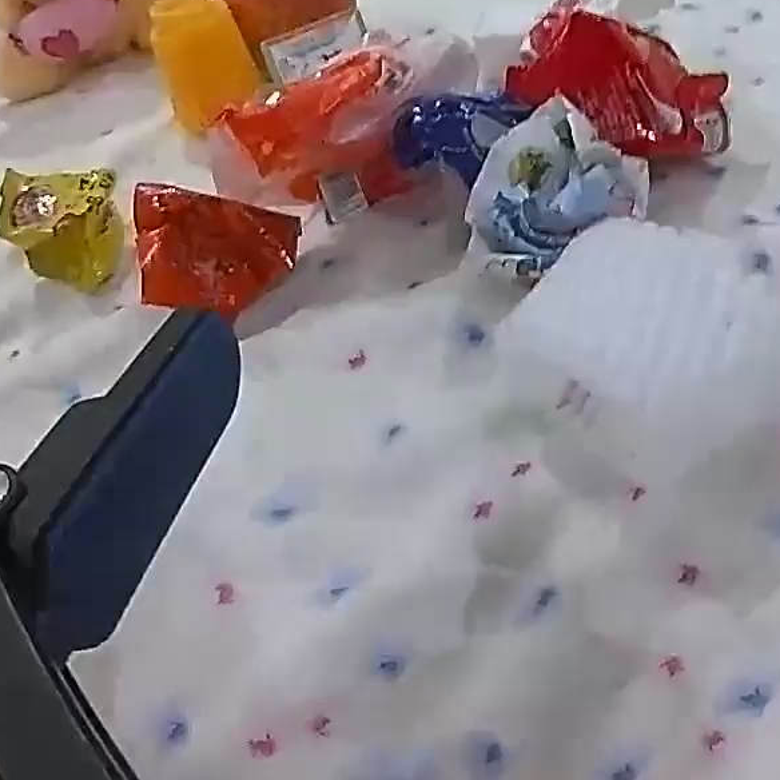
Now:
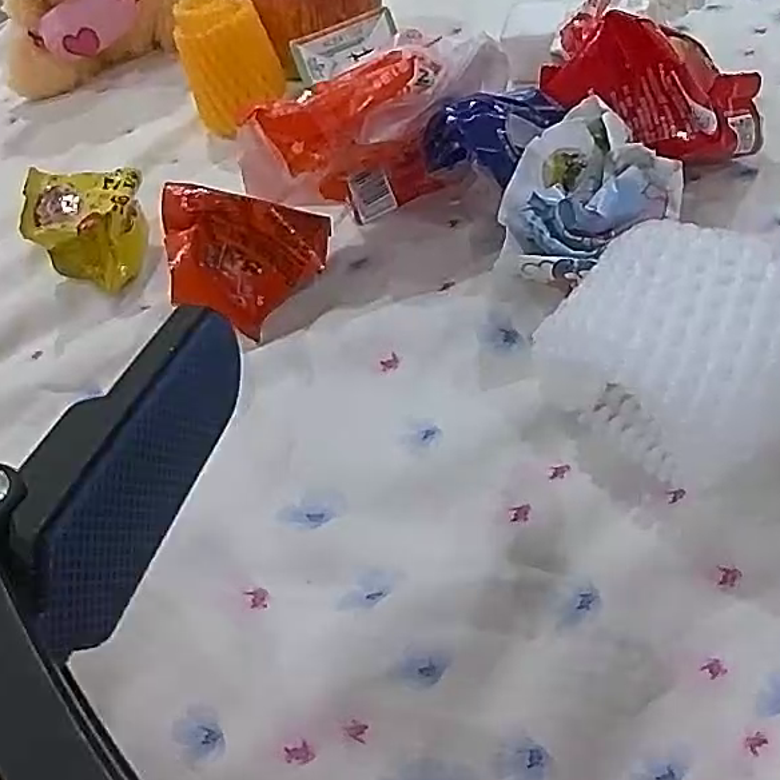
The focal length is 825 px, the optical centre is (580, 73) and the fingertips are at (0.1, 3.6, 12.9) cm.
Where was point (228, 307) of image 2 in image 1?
[207, 306]
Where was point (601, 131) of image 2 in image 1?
[566, 131]
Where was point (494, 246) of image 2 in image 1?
[462, 245]
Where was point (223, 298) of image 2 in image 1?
[196, 297]
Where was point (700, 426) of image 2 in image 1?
[661, 424]
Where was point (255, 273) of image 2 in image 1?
[227, 272]
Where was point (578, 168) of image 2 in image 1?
[543, 168]
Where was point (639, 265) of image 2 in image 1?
[601, 263]
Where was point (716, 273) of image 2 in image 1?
[679, 272]
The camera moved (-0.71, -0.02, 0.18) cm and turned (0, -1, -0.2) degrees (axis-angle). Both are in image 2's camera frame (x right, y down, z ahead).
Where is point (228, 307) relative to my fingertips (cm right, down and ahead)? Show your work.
Same point in image 1: (207, 306)
Lens distortion: too large to triangulate
Depth by eye ≈ 27.3 cm
Right of the camera ≈ -12.9 cm
Down from the camera ≈ 8.5 cm
Offset = (right, down, depth) − fingertips = (-12.9, 8.5, 27.3) − (0.1, 3.6, 12.9) = (-13.0, 4.9, 14.4) cm
Between the fingers? no
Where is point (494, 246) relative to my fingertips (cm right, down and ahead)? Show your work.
Same point in image 1: (462, 245)
Lens distortion: small
With the camera's turn undone = (462, 245) rotated by (0, 1, 0.2) degrees = (476, 244)
Shift in x = 476 − 494 = -18 px
Pixels from centre = 476 − 580 = -104 px
Depth = (focal length × move right − pixels from centre × move ahead) ÷ shift = (825 × (-0.71) − (-104) × 0.18) ÷ (-18) = (-585.75 − (-18.72)) ÷ (-18) = -567.03 ÷ (-18) = 31.5 cm
Right of the camera = (x − centre x) × depth ÷ focal length = (494 − 580) × 31.5 ÷ 825 = -3.3 cm
Down from the camera = (y − centre y) × depth ÷ focal length = (246 − 73) × 31.5 ÷ 825 = 6.6 cm
Offset = (right, down, depth) − fingertips = (-3.3, 6.6, 31.5) − (0.1, 3.6, 12.9) = (-3.4, 3.0, 18.6) cm
Between the fingers? no
